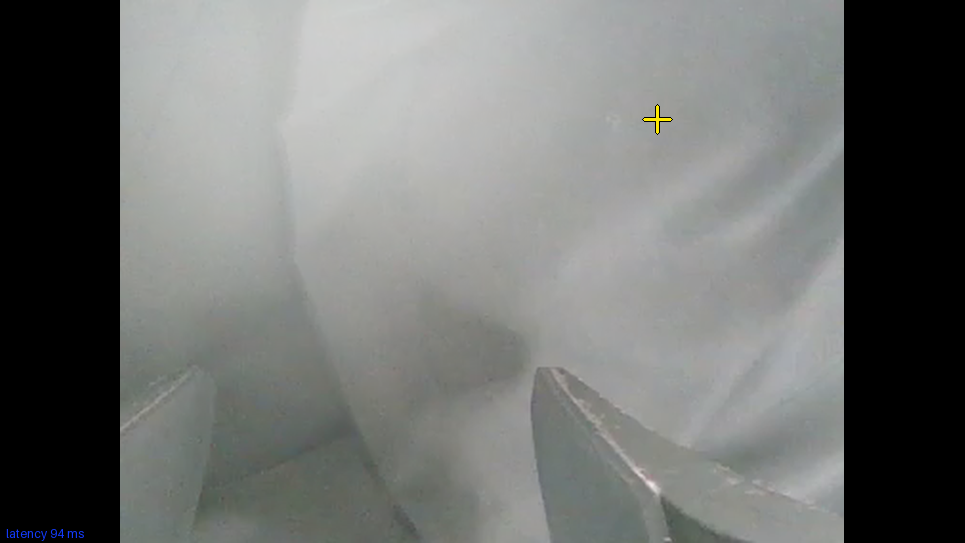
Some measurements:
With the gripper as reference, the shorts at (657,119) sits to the right.
